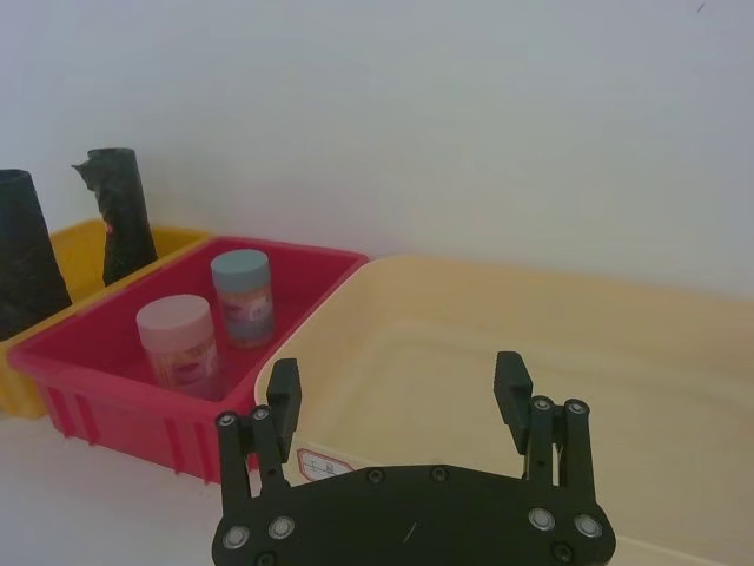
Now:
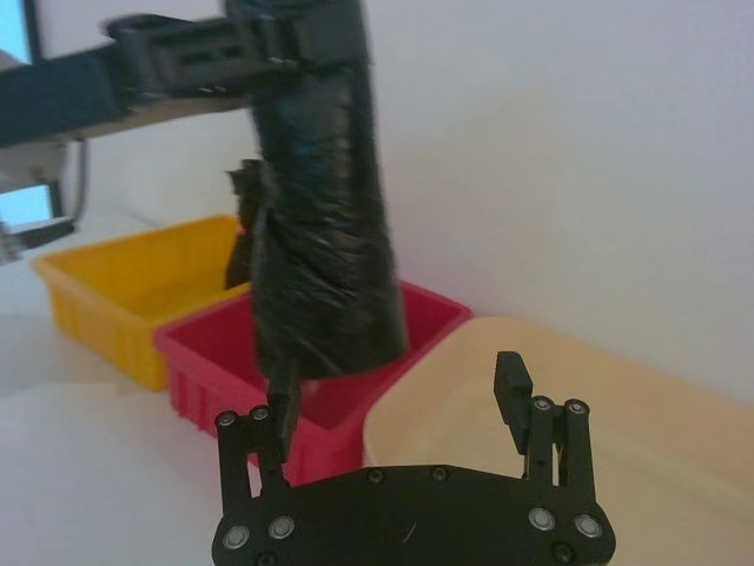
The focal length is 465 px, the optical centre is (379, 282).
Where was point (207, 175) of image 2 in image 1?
[63, 179]
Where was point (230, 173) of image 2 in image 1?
[78, 168]
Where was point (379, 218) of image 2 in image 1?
moved
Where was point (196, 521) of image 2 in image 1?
[97, 539]
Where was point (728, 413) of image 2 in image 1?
[616, 294]
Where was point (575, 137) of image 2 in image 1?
[422, 56]
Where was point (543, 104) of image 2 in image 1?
[383, 27]
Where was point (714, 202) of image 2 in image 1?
[561, 94]
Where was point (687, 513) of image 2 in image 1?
[597, 396]
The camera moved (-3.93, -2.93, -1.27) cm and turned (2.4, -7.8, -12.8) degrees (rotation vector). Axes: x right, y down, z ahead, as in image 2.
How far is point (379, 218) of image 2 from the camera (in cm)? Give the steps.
In image 1: it moved, so can't triangulate
Depth by eye ≈ 18.1 cm
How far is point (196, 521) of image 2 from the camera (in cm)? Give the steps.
In image 1: (97, 539)
Lens distortion: small
Without the rotation = (97, 539) rotated by (-2.4, 7.8, 12.8) degrees = (125, 485)
Disparity in x = 125 - 196 = -71 px
Pixels from centre = 125 - 379 = -254 px
Depth = (focal length × move right - pixels from centre × move ahead) / disparity = (465 × (-3.93) - (-254) × (-1.27)) / (-71) = (-1827.45 - 322.58) / (-71) = -2150.03 / (-71) = 30.3 cm
